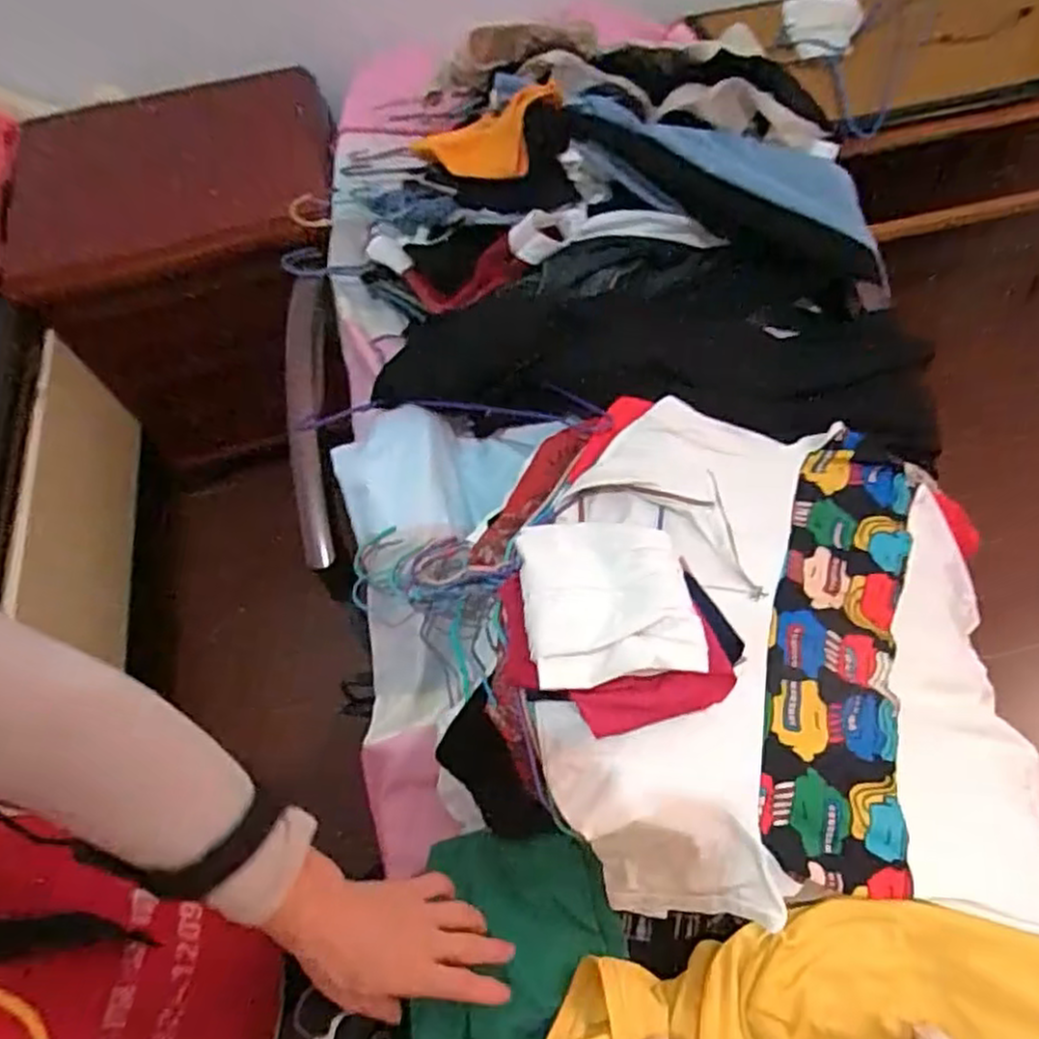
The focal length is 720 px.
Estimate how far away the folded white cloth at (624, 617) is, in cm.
55.3
